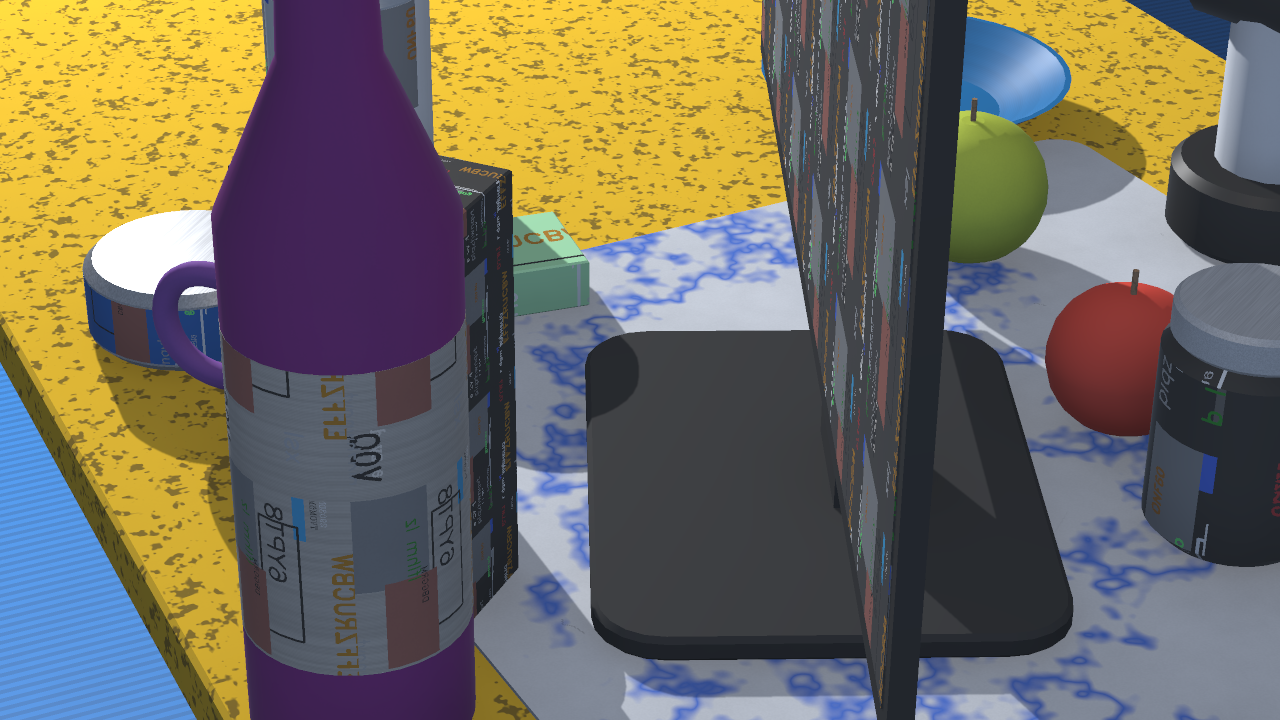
How far does the point at (220,490) lie from the point of view of this shot? Answer in a sentence. Its depth is about 1.024m.
Which object, the point at (1009,378) or the point at (326,628), has more distance to the camera? Tell me briefly. The point at (1009,378), I'd say.
Which is at a greater distance from the camera, the point at (827,460) or the point at (164,690)? Answer in a sentence. The point at (164,690) sits farther back.
Kindly provide the distance between the point at (436,213) and the monitor located at (747,418). Answer in a sentence. The distance is about 0.280m.
What's the depth to the monitor located at (747,418)? Answer in a sentence. The depth is 1.052m.
Tell me if the point at (436,213) is farther away than the point at (954,369). Reply YES or NO. NO
